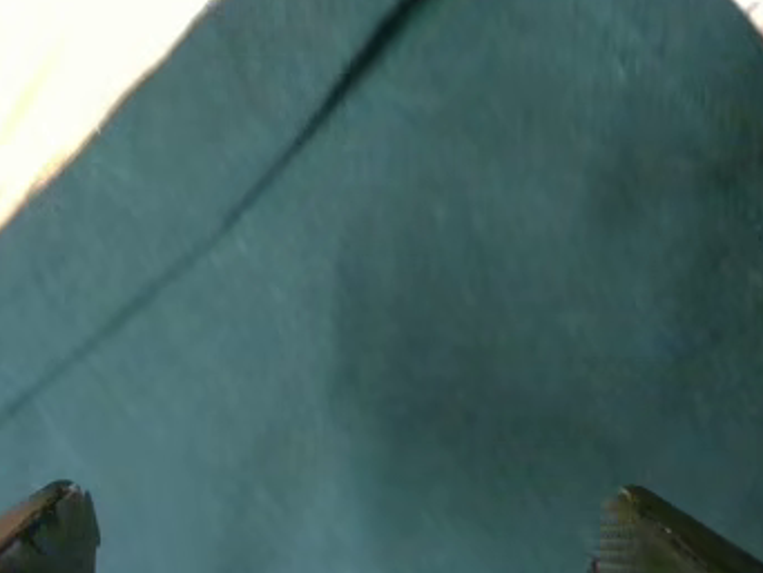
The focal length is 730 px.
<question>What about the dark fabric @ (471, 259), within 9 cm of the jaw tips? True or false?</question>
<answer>True</answer>
